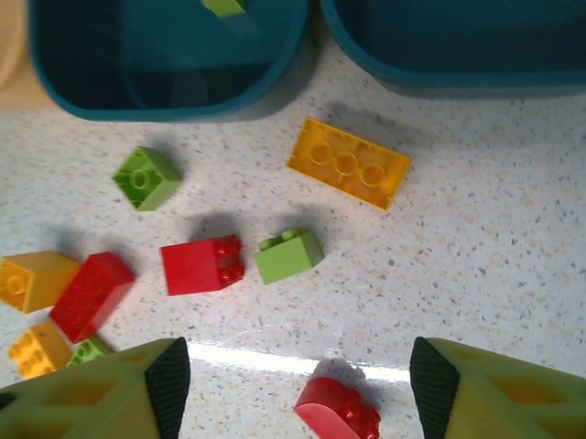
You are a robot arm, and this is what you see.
[INFO] planar fingertip move to the red lego seen at 337,412 (centimeters): 2.2 to the right / 11.2 down
[INFO] the red lego seen at 337,412 along-axis distance ahead of gripper (centimeters): 6.5
[INFO] the legos seen at 288,256 range from camera (centimeters): 20.1
